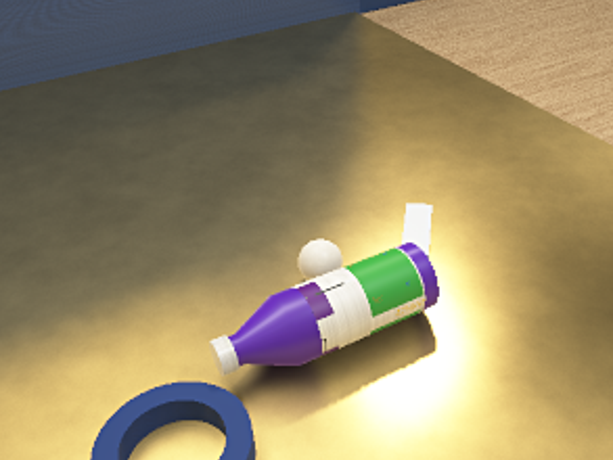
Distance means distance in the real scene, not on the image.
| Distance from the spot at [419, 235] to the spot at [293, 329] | 22.0 centimetres |
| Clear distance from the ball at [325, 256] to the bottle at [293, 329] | 2.3 centimetres |
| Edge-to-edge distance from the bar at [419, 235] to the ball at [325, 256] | 6.4 centimetres |
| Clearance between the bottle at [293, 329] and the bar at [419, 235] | 4.0 centimetres |
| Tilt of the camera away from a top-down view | 54 degrees |
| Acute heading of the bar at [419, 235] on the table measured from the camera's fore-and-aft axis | 13 degrees |
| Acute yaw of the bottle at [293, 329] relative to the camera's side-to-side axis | 27 degrees |
